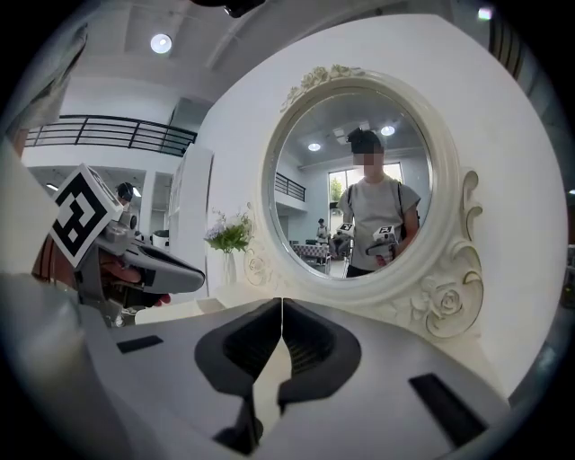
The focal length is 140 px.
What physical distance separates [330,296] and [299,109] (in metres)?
0.575

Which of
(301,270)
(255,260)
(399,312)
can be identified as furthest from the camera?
(255,260)

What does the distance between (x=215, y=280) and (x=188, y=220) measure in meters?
0.573

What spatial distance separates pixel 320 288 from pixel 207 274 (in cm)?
117.1

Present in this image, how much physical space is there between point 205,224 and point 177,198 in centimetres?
40.5

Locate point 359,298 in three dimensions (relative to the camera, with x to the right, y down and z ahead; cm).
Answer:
(15.1, 13.3, 23.5)

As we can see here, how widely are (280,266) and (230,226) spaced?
0.272 metres

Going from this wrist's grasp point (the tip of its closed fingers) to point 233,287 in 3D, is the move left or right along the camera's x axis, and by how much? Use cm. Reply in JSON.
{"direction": "left", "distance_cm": 18.6}

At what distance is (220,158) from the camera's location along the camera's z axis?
98.1cm

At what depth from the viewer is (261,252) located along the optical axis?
17.73 inches

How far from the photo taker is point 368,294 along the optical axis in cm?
22.4

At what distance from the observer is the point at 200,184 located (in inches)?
43.80

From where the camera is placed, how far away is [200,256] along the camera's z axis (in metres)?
1.118

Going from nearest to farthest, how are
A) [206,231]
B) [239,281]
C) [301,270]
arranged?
1. [301,270]
2. [239,281]
3. [206,231]

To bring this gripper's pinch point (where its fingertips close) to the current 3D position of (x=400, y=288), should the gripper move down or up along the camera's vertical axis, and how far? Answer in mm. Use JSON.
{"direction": "down", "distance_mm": 48}

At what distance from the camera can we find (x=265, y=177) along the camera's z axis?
0.450 m

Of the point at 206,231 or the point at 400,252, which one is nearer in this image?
the point at 400,252

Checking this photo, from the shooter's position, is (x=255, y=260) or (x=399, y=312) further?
(x=255, y=260)

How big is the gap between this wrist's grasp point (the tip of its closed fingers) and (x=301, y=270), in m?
0.255

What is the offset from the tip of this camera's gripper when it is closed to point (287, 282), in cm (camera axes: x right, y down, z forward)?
(1.7, 9.1, 26.9)

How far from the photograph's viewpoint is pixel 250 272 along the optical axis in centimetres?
47.4

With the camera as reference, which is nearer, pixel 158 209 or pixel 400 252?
pixel 400 252

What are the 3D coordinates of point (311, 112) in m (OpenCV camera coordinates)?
(0.089, -0.395, 0.357)

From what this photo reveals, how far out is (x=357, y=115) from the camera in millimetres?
259

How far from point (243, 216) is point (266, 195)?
140 millimetres

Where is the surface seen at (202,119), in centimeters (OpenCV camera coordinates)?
(-205.3, -285.6, 249.9)

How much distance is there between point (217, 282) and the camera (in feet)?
3.131
